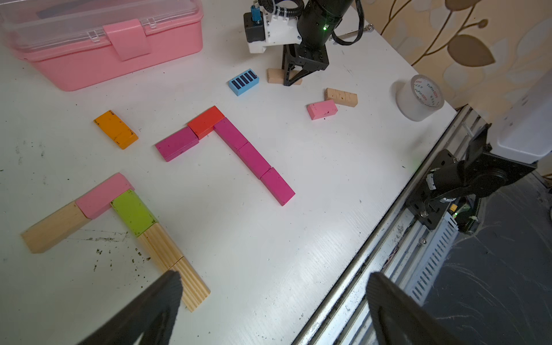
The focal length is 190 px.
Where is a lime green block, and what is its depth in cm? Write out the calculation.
Position in the image: (129, 206)
Endpoints: (120, 195), (147, 229)
Apparent size = sqrt((147 - 120)^2 + (229 - 195)^2) = 43 px
True size: about 5.9 cm
Distance from the camera = focal length * true size / apparent size = 190 * 5.9 / 43 = 26.1 cm
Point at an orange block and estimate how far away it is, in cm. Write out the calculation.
Position in the image: (113, 127)
Endpoints: (101, 115), (131, 143)
Apparent size = sqrt((131 - 101)^2 + (143 - 115)^2) = 41 px
True size: about 6.1 cm
Distance from the camera = focal length * true size / apparent size = 190 * 6.1 / 41 = 28.3 cm
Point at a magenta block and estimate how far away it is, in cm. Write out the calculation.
Position in the image: (175, 145)
Endpoints: (172, 134), (183, 152)
Apparent size = sqrt((183 - 172)^2 + (152 - 134)^2) = 21 px
True size: about 3.3 cm
Distance from the camera = focal length * true size / apparent size = 190 * 3.3 / 21 = 29.9 cm
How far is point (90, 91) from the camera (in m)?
0.32
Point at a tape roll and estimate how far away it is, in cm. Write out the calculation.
Position in the image: (422, 92)
Endpoints: (400, 109), (437, 86)
Apparent size = sqrt((437 - 400)^2 + (109 - 86)^2) = 44 px
True size: about 10.7 cm
Distance from the camera = focal length * true size / apparent size = 190 * 10.7 / 44 = 46.2 cm
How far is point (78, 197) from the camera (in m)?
0.27
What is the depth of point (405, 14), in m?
0.54
